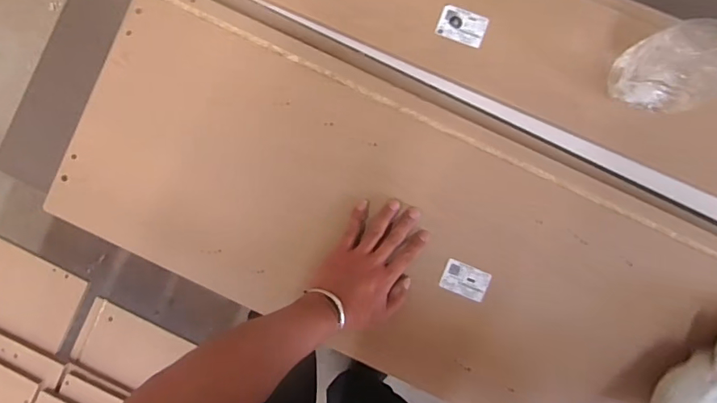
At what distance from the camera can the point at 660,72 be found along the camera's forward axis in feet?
1.876

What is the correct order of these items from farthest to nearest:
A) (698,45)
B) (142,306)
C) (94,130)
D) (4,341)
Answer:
(142,306) → (4,341) → (94,130) → (698,45)

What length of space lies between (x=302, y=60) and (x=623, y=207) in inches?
18.13

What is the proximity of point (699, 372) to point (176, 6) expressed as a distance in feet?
2.628

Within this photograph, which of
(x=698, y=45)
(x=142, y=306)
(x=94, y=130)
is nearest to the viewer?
(x=698, y=45)

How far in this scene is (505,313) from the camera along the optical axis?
0.658 meters

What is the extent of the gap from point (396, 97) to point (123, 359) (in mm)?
848

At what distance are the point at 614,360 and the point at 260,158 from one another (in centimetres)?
53.2

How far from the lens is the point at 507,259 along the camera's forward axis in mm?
656

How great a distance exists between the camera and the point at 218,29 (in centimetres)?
63.4

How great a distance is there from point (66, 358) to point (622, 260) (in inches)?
42.80

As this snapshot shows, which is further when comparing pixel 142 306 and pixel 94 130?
pixel 142 306

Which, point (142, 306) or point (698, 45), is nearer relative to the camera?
point (698, 45)

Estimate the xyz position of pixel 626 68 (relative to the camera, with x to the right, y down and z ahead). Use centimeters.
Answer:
(31.4, -15.6, 60.3)

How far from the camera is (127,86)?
62.3 centimetres

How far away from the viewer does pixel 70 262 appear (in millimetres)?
1258

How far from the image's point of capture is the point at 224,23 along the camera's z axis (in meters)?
0.636

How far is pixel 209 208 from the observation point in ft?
2.086

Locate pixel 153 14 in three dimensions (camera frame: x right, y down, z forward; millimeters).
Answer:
(-271, -244, 626)

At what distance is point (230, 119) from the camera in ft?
2.093

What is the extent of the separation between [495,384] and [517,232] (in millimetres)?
204

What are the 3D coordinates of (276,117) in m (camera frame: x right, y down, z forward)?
(-0.110, -0.110, 0.637)

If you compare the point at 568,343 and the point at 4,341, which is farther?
the point at 4,341
